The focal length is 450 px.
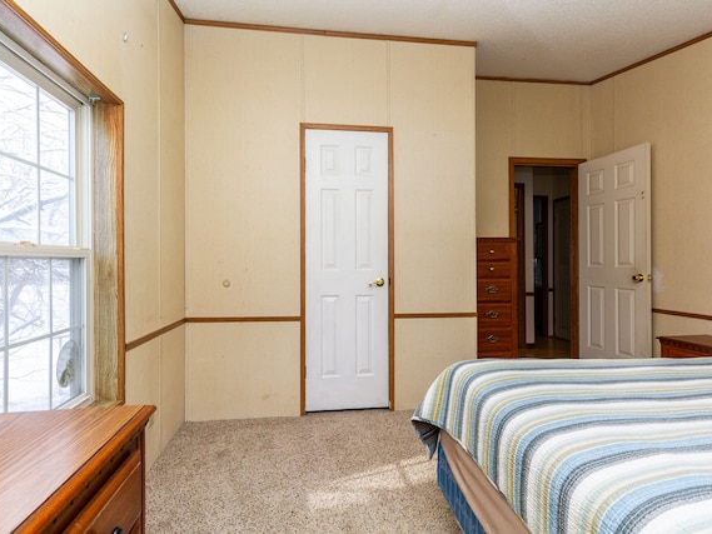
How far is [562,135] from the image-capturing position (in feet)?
14.1

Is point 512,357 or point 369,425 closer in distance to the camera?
point 369,425

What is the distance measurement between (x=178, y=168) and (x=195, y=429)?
5.58 ft

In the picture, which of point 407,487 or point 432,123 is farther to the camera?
point 432,123

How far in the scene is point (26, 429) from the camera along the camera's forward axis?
0.82m

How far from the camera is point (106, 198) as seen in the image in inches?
78.7

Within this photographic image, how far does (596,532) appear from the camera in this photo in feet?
2.74

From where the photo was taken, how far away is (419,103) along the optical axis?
3.35m

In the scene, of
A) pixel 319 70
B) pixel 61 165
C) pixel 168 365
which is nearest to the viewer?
pixel 61 165

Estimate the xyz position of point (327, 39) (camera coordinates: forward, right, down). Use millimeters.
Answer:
(3228, -204, -1619)

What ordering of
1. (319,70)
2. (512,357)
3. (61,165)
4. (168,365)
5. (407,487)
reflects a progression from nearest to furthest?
(61,165), (407,487), (168,365), (319,70), (512,357)

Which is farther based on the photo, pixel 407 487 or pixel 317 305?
pixel 317 305

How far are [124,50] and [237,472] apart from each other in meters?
2.11

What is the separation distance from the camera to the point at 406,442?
270cm

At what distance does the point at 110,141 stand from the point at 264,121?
133cm

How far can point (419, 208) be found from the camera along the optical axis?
132 inches

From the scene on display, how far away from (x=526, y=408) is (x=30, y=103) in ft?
6.27

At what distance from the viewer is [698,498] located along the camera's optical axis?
0.77 metres

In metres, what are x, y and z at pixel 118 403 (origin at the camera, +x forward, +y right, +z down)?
(1.97, -1.03, 0.59)

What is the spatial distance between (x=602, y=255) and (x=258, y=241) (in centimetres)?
302

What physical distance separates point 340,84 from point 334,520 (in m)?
2.73

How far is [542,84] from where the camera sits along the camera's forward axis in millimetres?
4230

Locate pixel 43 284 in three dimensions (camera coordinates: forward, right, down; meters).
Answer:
(1.65, -1.14, 0.06)
